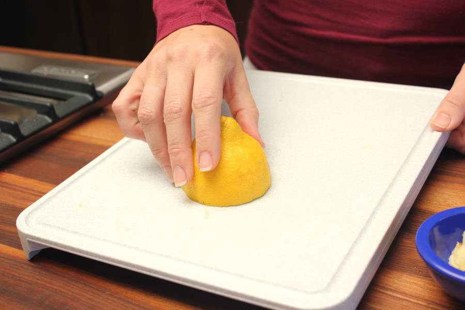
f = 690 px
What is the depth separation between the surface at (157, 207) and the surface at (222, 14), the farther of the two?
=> My estimate is 0.085 metres.
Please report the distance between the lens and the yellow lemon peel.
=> That's 0.472 metres.
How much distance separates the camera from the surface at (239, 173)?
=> 0.471 metres from the camera.
